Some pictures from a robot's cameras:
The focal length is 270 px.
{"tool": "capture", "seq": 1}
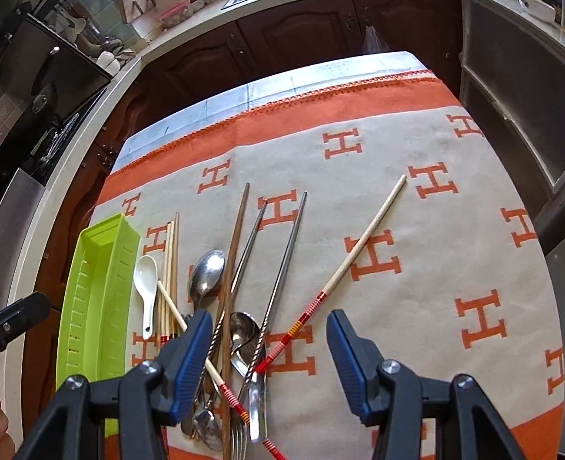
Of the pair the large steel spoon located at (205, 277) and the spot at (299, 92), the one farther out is the spot at (299, 92).
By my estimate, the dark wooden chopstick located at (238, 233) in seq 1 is 29 centimeters from the camera.
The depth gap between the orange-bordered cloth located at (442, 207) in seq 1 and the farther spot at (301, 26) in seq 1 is 42 centimeters.
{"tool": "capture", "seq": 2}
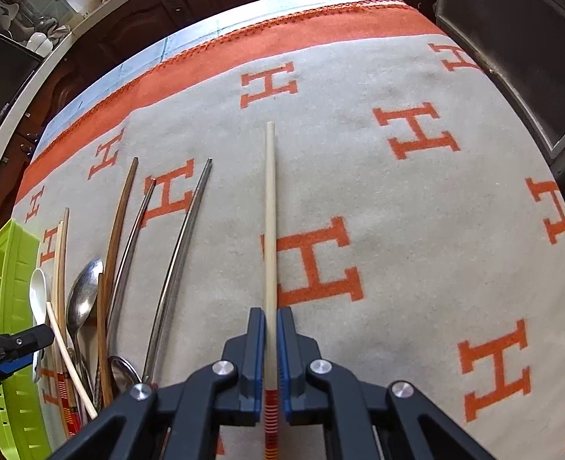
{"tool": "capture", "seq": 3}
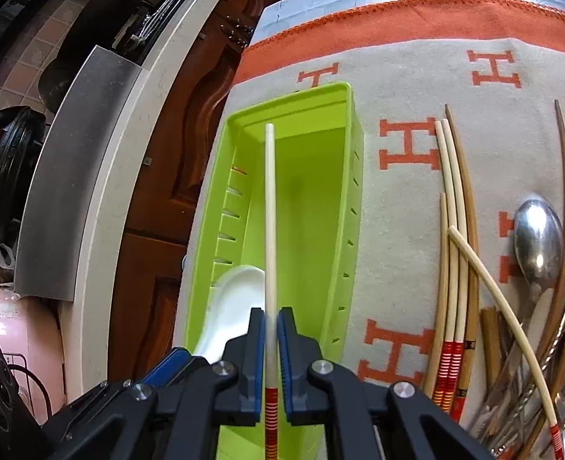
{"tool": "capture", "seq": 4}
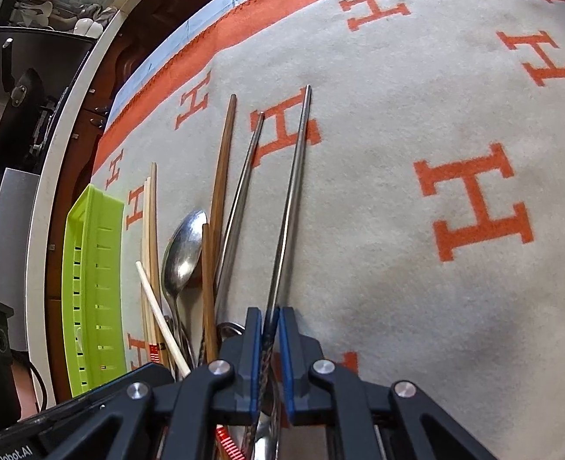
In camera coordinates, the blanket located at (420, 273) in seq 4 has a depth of 10 centimeters.
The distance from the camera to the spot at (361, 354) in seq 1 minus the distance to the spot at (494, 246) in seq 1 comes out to -11 centimeters.
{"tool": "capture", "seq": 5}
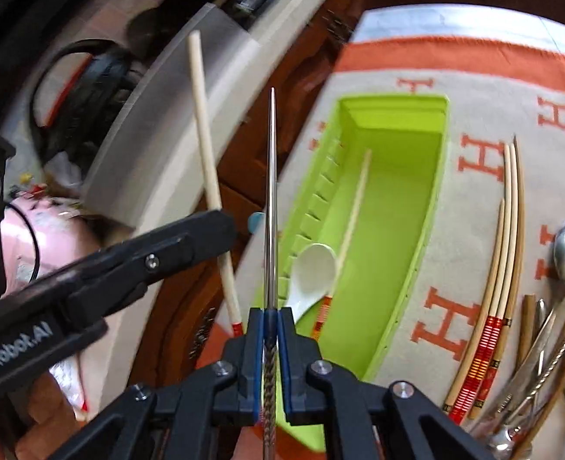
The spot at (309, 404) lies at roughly 6 centimeters from the camera.
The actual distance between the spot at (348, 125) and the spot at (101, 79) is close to 40 centimeters.
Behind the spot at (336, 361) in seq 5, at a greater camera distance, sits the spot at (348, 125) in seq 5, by 6 centimeters.
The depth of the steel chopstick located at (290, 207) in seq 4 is 13 centimeters.
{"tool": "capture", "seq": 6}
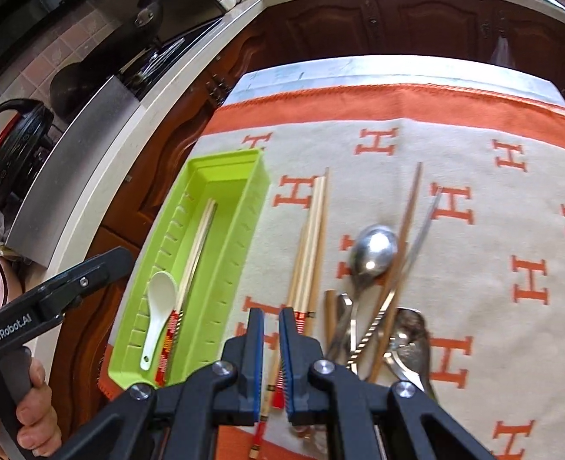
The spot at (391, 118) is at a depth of 30 centimeters.
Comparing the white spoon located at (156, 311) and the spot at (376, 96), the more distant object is the spot at (376, 96).
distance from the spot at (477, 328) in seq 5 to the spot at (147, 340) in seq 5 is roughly 40 centimeters
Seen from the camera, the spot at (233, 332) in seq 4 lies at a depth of 14 centimeters.
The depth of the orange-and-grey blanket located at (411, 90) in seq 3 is 18 centimeters.
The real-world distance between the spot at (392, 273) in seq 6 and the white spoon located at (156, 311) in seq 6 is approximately 26 centimeters.
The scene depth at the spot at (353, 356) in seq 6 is 19 centimeters.
